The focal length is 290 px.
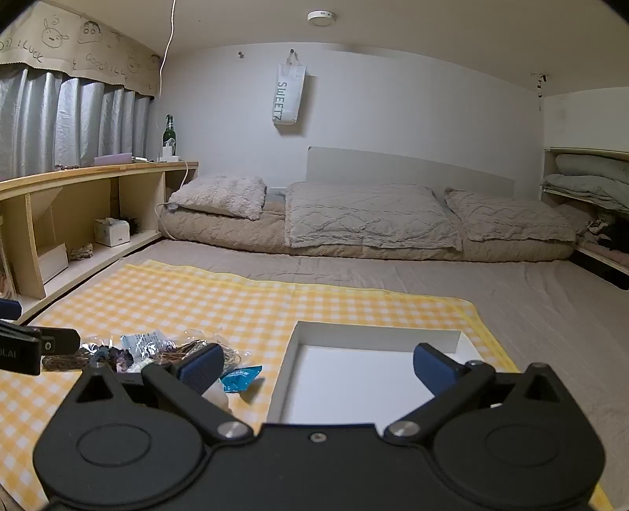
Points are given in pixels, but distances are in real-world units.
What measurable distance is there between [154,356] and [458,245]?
3.515 ft

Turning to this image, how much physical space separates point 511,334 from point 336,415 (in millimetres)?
476

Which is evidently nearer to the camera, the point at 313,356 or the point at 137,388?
the point at 137,388

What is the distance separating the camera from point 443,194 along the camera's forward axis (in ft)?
4.482

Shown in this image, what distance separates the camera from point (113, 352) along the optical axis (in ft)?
1.078

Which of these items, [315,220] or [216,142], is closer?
[315,220]

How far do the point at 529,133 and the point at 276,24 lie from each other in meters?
1.461

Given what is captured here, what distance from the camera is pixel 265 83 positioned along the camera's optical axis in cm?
117.9

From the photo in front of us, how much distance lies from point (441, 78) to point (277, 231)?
1.144 meters

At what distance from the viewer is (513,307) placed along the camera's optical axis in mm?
696

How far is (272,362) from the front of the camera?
47.2 centimetres

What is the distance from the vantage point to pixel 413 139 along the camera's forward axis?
4.201 ft

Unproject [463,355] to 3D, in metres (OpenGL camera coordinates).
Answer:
(0.261, -0.151, -0.476)

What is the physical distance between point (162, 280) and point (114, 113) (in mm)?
904

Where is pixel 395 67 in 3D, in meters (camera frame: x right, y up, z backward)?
(0.369, 1.013, -1.145)

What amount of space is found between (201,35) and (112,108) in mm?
532

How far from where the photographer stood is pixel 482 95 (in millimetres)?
1172

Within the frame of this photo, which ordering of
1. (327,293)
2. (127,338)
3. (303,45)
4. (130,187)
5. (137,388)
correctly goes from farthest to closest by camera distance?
1. (303,45)
2. (130,187)
3. (327,293)
4. (127,338)
5. (137,388)

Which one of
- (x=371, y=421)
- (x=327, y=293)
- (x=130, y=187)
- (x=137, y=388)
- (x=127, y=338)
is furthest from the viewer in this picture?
(x=130, y=187)

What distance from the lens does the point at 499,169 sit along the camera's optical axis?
131.4 centimetres

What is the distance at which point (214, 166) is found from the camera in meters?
1.326

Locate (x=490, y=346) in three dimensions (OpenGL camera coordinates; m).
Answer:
(0.358, -0.156, -0.531)

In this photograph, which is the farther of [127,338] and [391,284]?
[391,284]
